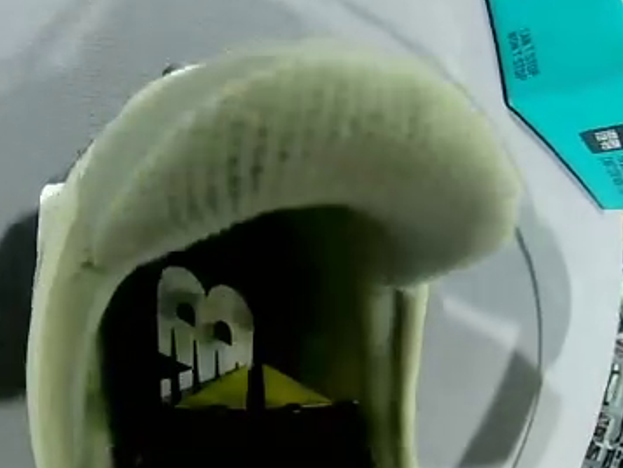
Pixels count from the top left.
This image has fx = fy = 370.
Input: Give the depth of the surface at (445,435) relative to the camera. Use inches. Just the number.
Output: 8.5
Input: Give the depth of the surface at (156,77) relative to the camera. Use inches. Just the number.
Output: 5.1
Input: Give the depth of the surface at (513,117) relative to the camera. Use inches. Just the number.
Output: 10.9
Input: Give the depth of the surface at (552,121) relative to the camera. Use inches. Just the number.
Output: 10.7
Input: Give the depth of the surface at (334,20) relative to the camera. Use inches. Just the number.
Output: 7.0
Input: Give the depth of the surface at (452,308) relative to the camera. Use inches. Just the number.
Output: 8.5
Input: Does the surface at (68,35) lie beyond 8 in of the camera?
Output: Nope.
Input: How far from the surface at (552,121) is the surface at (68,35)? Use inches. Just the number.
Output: 14.0
